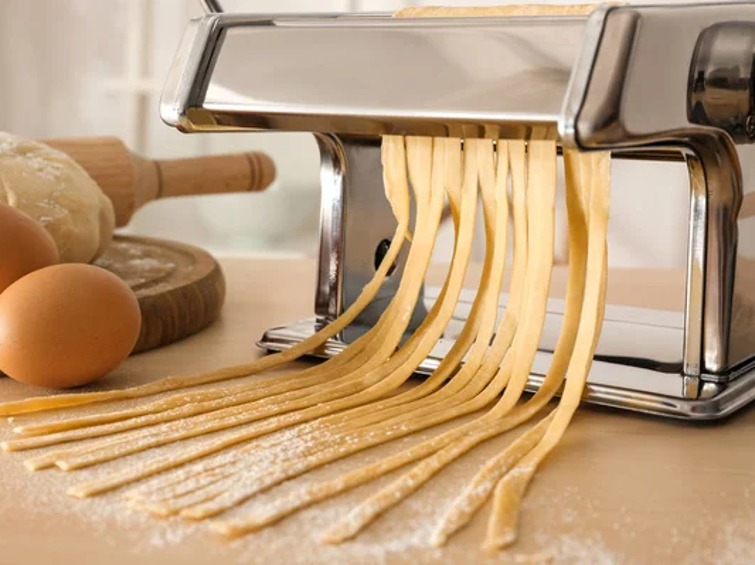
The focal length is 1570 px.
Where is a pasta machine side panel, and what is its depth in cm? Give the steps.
Location: (354, 232)
Endpoints: (347, 139), (361, 333)
Size in the image = √((361 − 347)² + (333 − 139)²) = 195 px
Physical size ≈ 8.0 cm
Depth = focal length × physical size ÷ size in the image = 1570 × 8.0 ÷ 195 = 64.4 cm
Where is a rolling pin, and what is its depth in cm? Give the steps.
Location: (162, 173)
Endpoints: (46, 142), (272, 179)
Size in the image = √((272 − 46)² + (179 − 142)²) = 229 px
Physical size ≈ 12.6 cm
Depth = focal length × physical size ÷ size in the image = 1570 × 12.6 ÷ 229 = 86.4 cm
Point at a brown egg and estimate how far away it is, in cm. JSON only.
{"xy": [63, 326], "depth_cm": 57.4}
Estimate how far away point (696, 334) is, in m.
0.561
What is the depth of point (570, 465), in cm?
51.7
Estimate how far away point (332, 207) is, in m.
0.646
